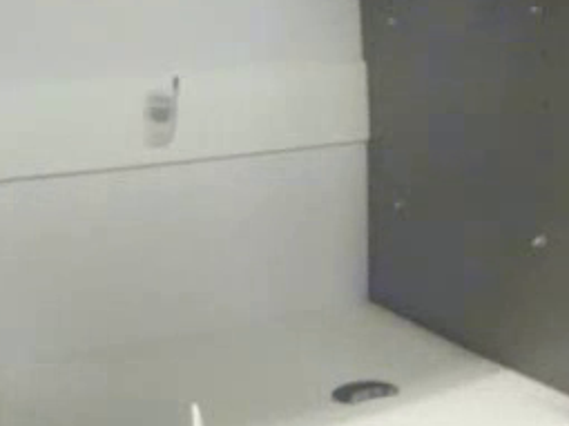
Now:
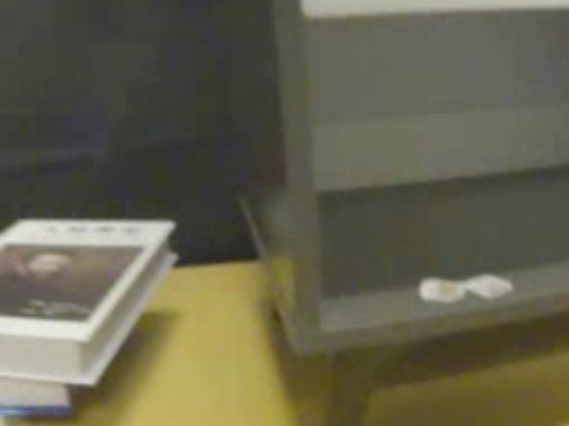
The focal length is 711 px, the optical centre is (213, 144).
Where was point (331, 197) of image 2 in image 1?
out of view
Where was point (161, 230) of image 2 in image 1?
out of view
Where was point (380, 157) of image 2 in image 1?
out of view
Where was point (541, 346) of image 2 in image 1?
out of view
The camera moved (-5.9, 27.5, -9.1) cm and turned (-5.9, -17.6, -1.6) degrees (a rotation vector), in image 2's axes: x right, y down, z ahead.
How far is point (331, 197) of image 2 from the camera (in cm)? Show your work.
In image 1: out of view, so can't triangulate
Depth ≈ 59.9 cm
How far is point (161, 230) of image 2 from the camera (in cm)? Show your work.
In image 1: out of view, so can't triangulate
Depth ≈ 64.2 cm
